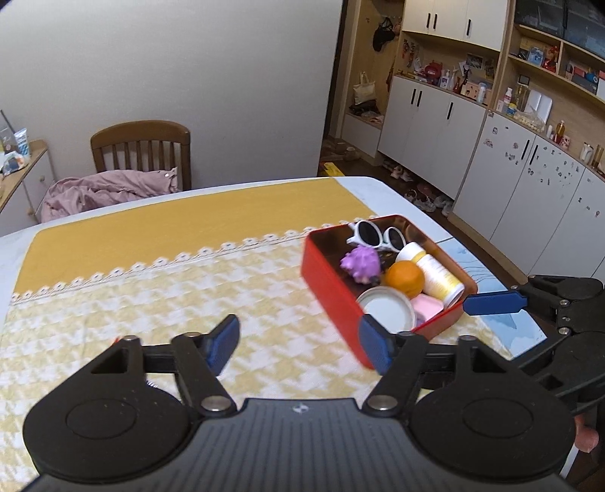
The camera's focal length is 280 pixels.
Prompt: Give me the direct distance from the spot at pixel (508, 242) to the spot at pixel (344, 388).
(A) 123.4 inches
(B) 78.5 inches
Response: (B)

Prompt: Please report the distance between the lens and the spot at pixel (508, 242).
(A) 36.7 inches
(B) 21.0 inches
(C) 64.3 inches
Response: (C)

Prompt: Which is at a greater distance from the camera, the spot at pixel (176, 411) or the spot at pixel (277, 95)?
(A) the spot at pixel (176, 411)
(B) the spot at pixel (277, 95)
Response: (B)

